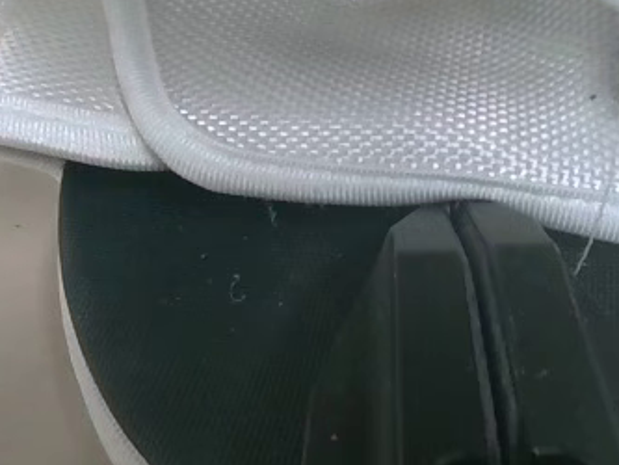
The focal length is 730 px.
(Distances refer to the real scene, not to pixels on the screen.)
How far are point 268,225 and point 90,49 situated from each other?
0.040m

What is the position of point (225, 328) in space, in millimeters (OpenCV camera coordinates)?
(-11, 13, 99)

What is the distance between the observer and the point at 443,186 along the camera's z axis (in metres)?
0.092

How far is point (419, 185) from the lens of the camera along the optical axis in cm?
9.3

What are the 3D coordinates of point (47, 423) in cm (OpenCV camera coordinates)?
(-3.8, 2.8, 11.3)

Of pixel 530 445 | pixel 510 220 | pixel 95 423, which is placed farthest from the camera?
pixel 95 423

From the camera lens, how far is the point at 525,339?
6.0cm

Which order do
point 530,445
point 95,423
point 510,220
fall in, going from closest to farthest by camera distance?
point 530,445, point 510,220, point 95,423

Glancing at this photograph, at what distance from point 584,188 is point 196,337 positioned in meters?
0.055

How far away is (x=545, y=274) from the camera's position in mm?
67

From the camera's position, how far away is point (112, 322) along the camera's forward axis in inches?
4.11

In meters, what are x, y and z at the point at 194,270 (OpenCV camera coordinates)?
(-0.016, 0.005, 0.104)

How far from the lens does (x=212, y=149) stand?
0.102 metres

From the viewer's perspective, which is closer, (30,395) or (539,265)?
(539,265)

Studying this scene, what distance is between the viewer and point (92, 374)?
103mm

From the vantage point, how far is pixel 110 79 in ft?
0.369

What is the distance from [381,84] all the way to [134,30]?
0.123ft

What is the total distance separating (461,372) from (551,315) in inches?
0.40

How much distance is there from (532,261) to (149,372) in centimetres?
5.5

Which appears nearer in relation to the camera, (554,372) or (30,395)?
(554,372)

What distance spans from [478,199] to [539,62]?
0.026 metres

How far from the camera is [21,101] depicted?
11.5 centimetres

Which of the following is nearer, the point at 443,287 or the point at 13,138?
the point at 443,287
